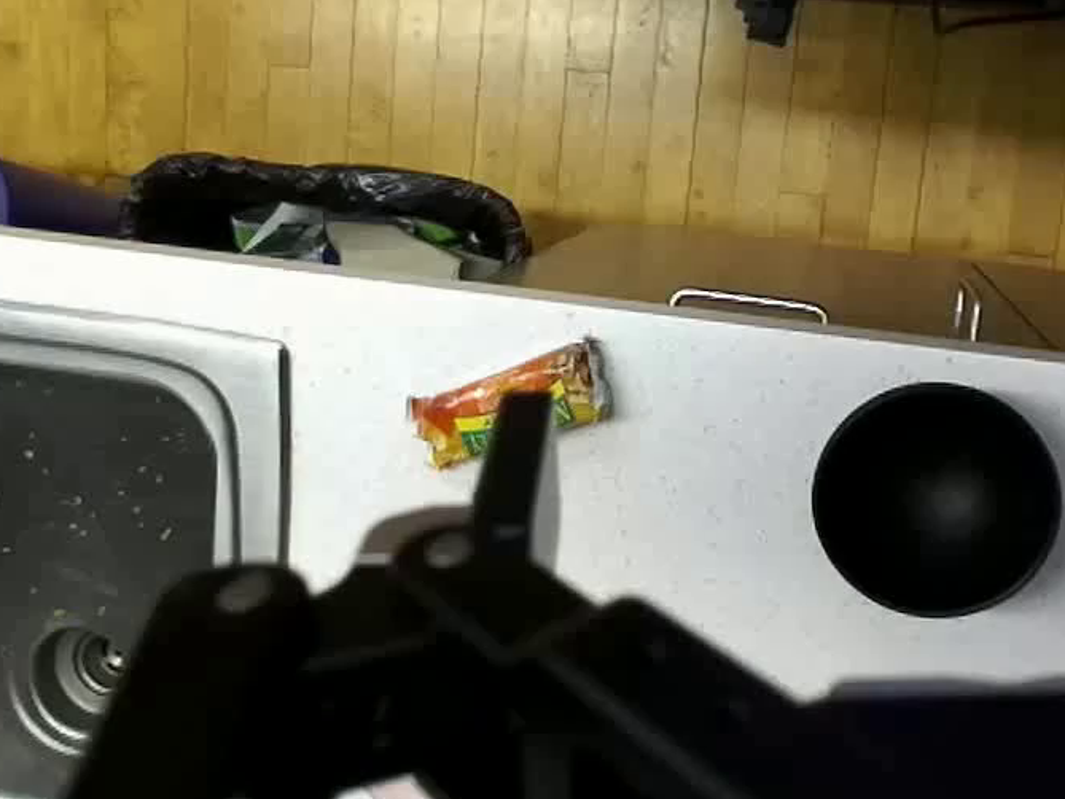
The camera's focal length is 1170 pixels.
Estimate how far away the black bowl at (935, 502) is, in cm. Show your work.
Real span ≈ 12.8 cm
Edge pixels: (844, 579), (1027, 422)
Apparent span = √((1027 − 844)² + (579 − 422)²) = 241 px
Distance from the camera = focal length × real span ÷ apparent span = 1170 × 12.8 ÷ 241 = 62.1 cm
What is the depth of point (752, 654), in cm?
67.4
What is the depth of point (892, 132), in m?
1.54
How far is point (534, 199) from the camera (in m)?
1.61
